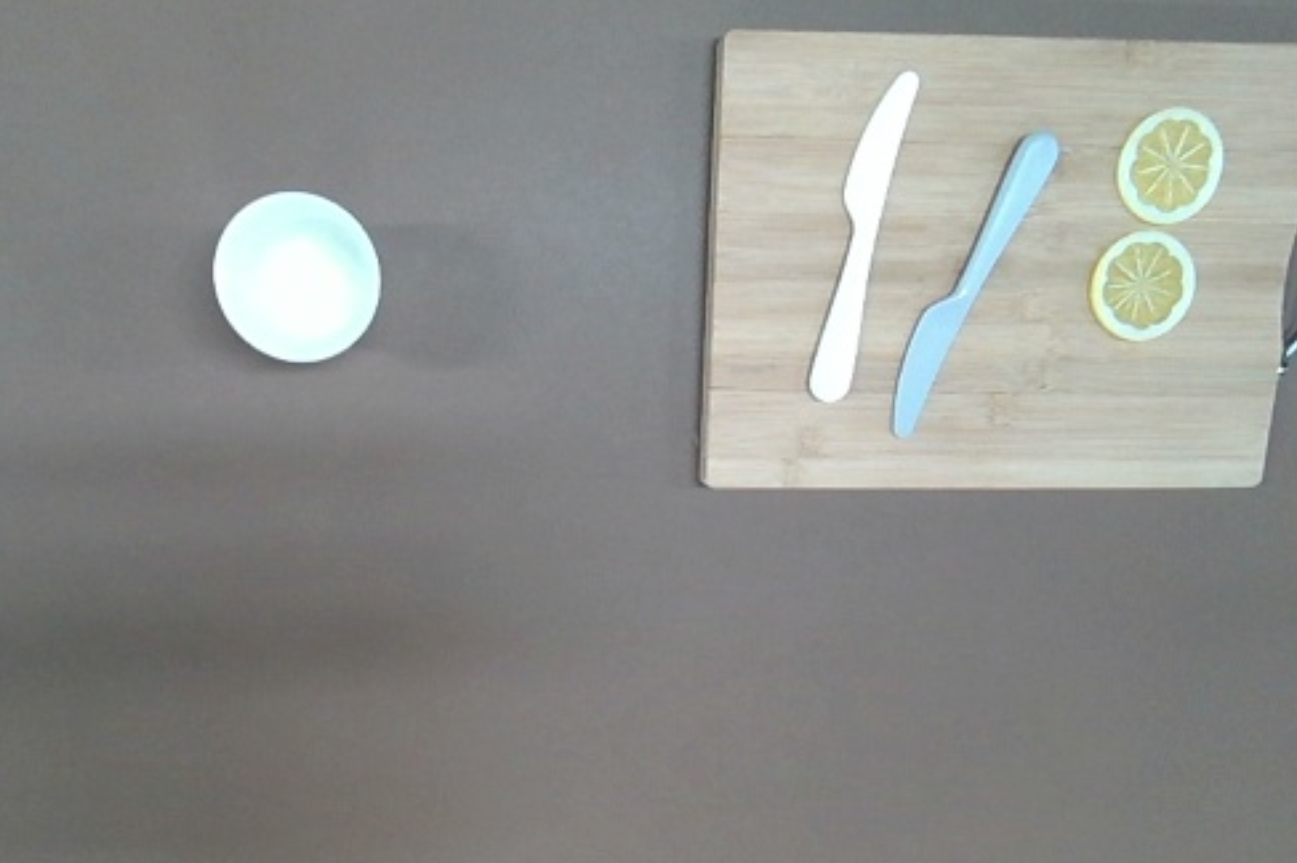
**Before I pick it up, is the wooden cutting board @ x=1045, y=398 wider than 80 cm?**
Nope.

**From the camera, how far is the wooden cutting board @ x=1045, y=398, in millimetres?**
Maybe 576 mm.

